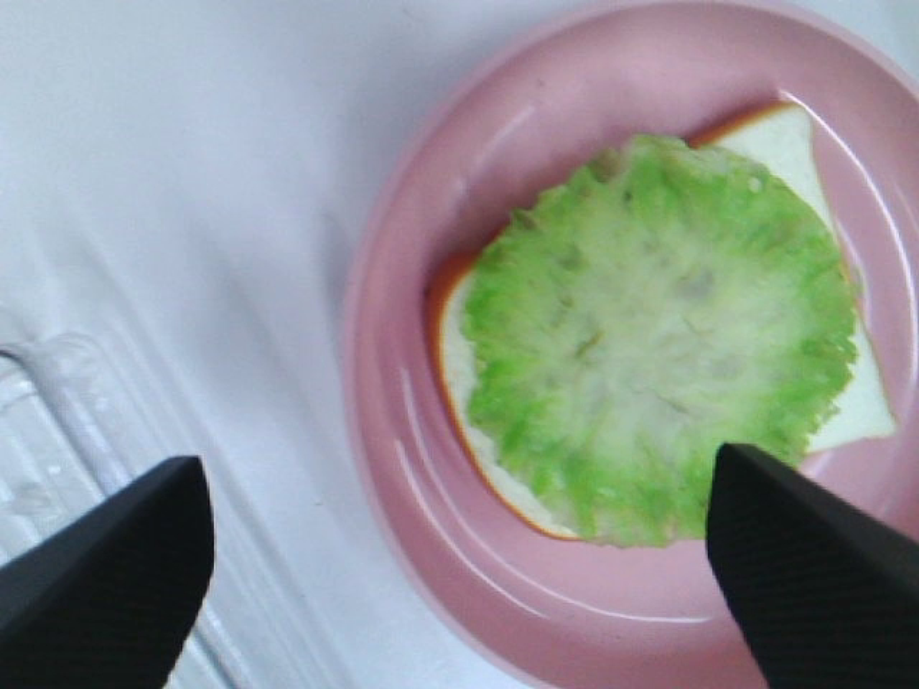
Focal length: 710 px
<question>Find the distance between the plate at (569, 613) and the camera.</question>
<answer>The depth is 23.6 cm.</answer>
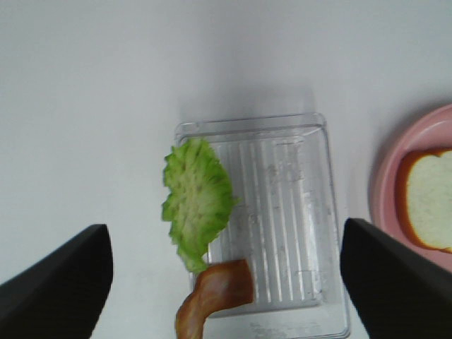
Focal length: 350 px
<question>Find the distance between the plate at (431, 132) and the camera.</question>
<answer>The depth is 35.0 cm.</answer>
